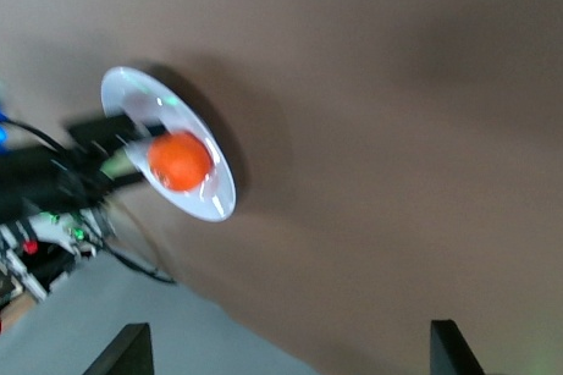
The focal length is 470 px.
Only counting the approach direction, the orange at pixel [178, 156] is forward of the fingertip plane by 37.9 centimeters.
Aiming the tool tip at the orange at pixel [178, 156] without moving forward requires 15.1 centimeters to the left and 1.5 centimeters up.
